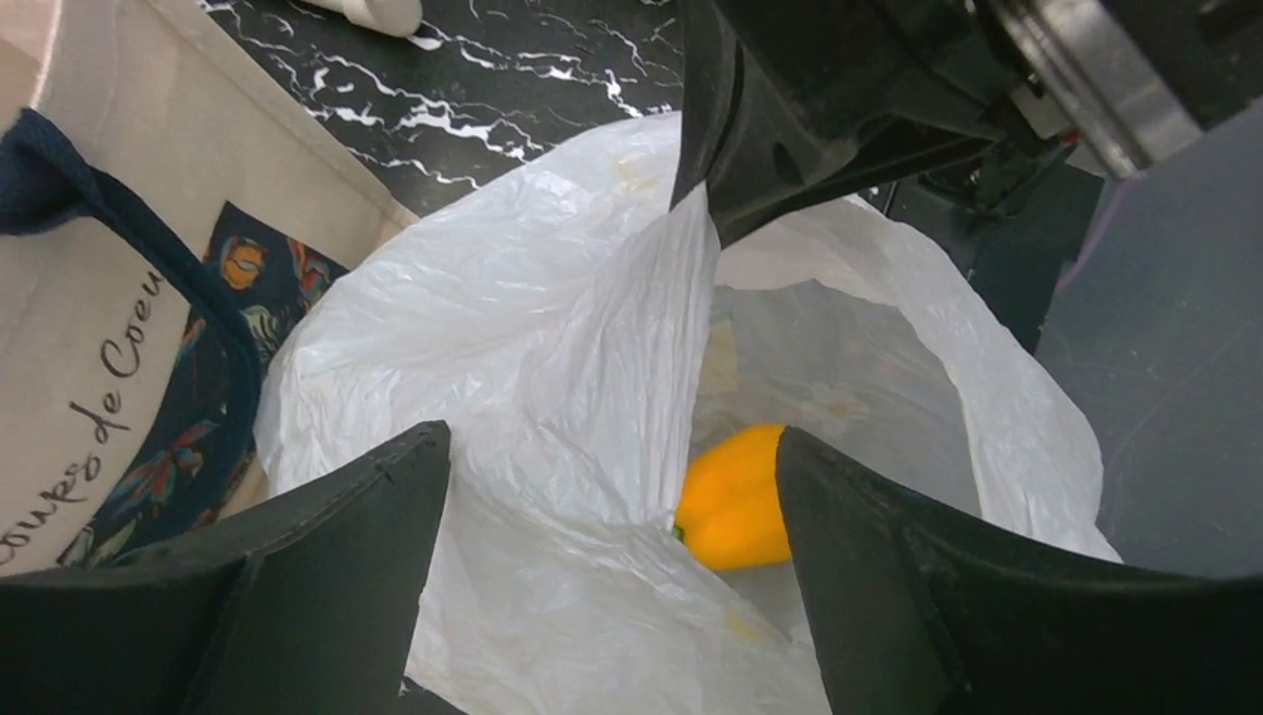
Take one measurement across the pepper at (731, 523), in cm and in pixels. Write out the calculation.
True size ~ 7.2 cm
Edge pixels: (727, 438), (734, 570)
Size in pixels = sqrt((734 - 727)**2 + (570 - 438)**2) = 132 px
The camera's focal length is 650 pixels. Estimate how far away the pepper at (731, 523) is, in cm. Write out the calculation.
Depth = focal length * true size / size in pixels = 650 * 7.2 / 132 = 35.5 cm
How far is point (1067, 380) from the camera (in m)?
0.413
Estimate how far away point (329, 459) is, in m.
0.214
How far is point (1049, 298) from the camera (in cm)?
42.0
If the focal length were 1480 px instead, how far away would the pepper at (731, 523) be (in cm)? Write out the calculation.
Depth = focal length * true size / size in pixels = 1480 * 7.2 / 132 = 80.7 cm
